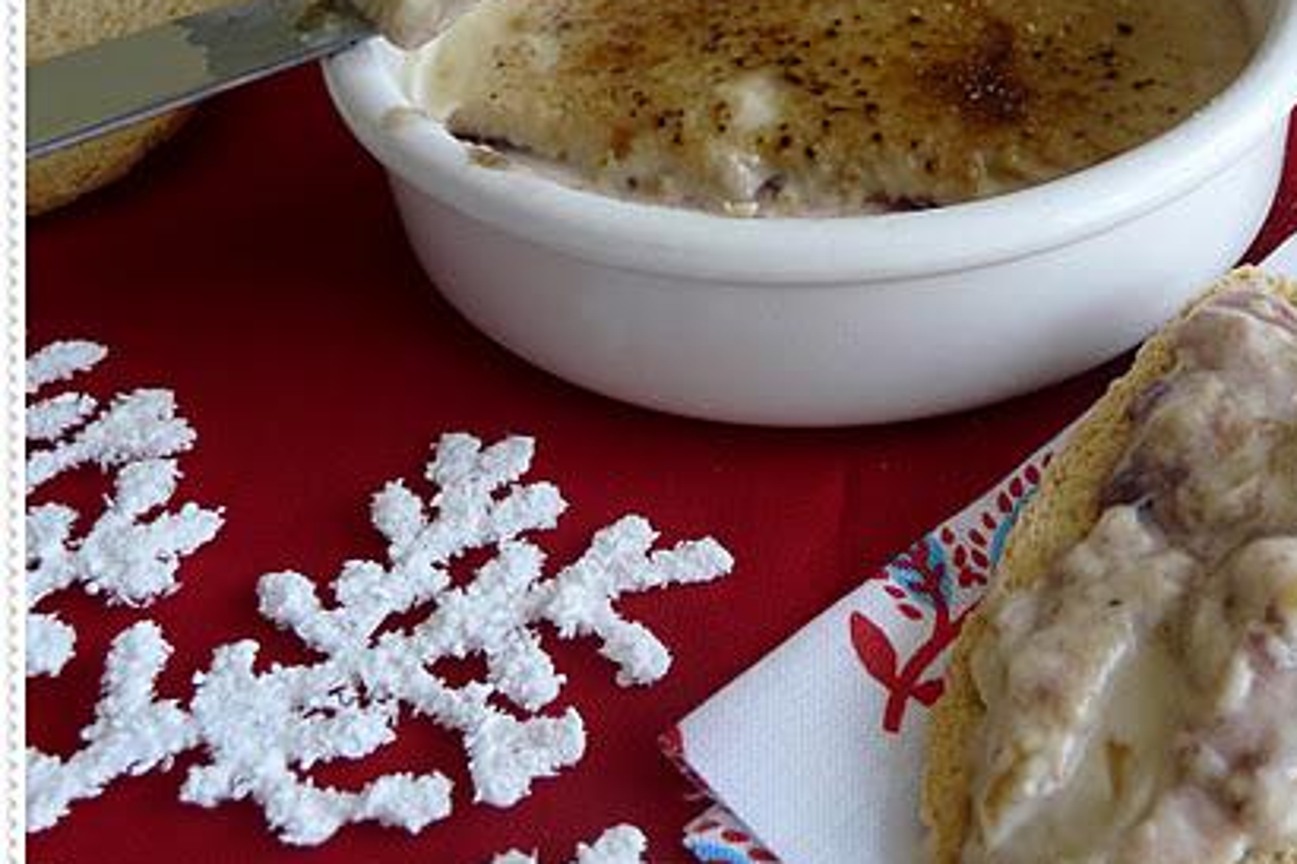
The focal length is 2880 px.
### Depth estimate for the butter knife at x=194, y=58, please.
351 mm

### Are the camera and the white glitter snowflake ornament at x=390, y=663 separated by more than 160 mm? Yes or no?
yes

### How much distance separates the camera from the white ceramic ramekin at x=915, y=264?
342 mm

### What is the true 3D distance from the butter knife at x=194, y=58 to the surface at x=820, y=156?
78 mm

